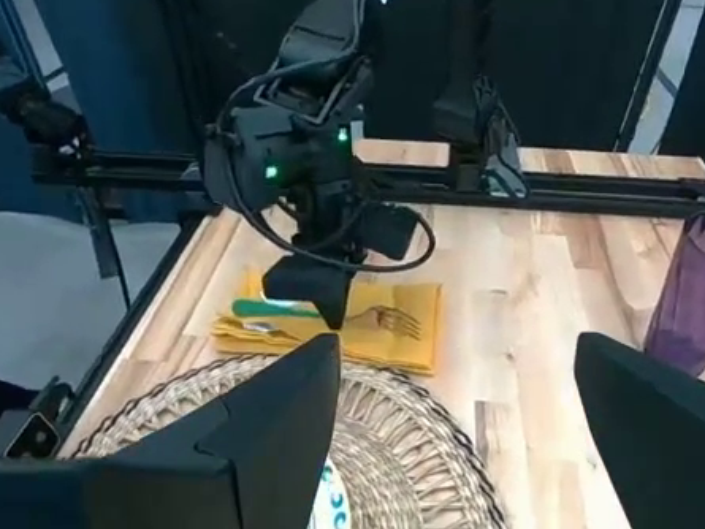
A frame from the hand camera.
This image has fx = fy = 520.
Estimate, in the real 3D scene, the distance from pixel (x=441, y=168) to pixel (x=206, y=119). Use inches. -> 13.3
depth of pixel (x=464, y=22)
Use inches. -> 22.1
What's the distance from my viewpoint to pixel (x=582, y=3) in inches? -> 48.5
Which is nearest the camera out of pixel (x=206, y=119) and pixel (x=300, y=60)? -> pixel (x=300, y=60)
